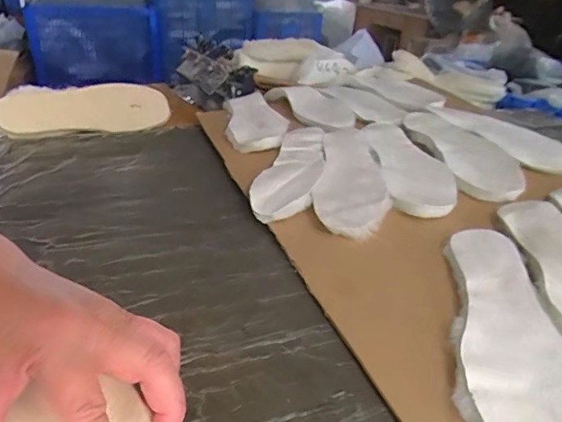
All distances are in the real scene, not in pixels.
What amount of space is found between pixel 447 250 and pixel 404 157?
0.724 ft

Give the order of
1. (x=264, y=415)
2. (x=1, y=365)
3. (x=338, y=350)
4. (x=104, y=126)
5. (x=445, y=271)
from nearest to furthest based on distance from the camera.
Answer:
(x=1, y=365)
(x=264, y=415)
(x=338, y=350)
(x=445, y=271)
(x=104, y=126)

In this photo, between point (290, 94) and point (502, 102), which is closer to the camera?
point (290, 94)

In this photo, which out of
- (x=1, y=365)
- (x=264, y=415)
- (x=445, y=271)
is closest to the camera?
(x=1, y=365)

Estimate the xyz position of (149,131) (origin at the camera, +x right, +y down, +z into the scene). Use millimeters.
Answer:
(-232, -141, 839)

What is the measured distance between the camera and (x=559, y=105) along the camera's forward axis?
1.190 m

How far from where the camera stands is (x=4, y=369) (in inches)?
9.03

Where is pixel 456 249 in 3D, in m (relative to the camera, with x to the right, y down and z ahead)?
(0.194, 0.042, 0.508)

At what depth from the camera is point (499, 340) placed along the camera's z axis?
39.1 centimetres

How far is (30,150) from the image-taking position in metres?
0.738

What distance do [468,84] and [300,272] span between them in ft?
2.955

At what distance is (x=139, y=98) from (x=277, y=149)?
12.16 inches

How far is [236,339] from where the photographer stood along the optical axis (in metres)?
0.426

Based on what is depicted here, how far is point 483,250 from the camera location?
499mm

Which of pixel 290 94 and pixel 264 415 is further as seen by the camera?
pixel 290 94

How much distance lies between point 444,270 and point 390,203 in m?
0.127

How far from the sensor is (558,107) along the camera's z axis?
3.916 ft

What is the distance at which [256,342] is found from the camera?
426mm

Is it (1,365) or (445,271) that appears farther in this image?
(445,271)

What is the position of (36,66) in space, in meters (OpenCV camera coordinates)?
(-1.288, -0.762, 2.516)

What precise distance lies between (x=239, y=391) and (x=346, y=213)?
0.258 meters

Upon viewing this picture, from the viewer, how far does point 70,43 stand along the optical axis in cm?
240.7

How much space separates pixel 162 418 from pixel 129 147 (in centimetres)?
61.5
